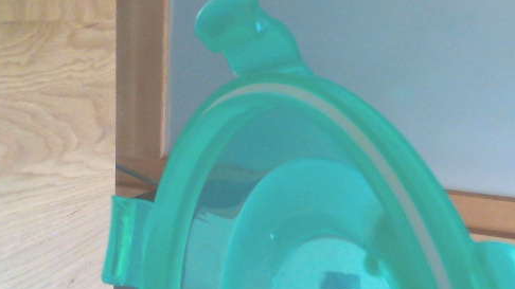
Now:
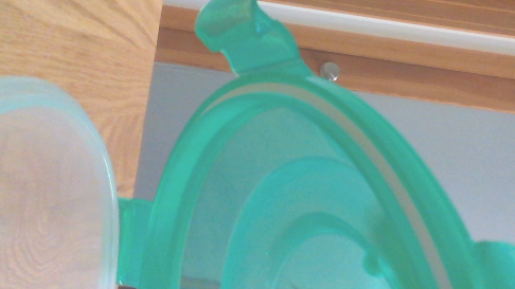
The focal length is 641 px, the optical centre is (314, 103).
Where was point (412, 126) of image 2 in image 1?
[506, 4]
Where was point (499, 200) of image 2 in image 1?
out of view
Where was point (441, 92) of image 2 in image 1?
out of view
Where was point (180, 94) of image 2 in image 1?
out of view
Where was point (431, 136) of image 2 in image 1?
out of view
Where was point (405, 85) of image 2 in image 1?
out of view
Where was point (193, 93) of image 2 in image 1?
out of view
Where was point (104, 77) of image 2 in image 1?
out of view
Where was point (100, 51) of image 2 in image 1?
out of view
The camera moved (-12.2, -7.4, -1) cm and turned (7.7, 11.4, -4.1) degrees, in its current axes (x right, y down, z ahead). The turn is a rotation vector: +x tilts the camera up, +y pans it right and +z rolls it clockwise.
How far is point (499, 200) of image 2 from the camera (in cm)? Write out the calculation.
Match in image 1: out of view, so can't triangulate
Estimated depth ≈ 203.9 cm
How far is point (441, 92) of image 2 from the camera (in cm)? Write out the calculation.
Match in image 1: out of view, so can't triangulate
Estimated depth ≈ 202.2 cm
